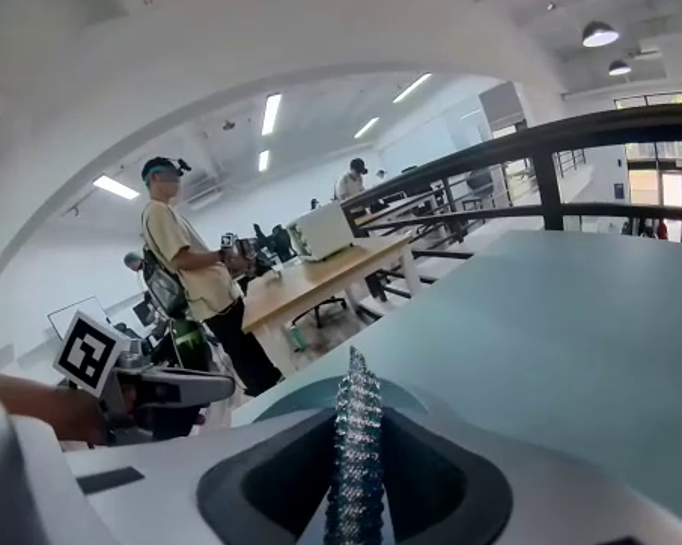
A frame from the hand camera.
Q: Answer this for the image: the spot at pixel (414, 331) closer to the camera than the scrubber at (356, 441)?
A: No.
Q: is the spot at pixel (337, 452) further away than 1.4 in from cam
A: Yes.
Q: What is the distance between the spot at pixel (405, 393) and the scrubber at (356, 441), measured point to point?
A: Roughly 15.4 cm.
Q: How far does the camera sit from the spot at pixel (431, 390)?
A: About 23.5 cm from the camera.
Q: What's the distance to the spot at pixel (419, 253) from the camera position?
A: Its depth is about 122.2 cm.
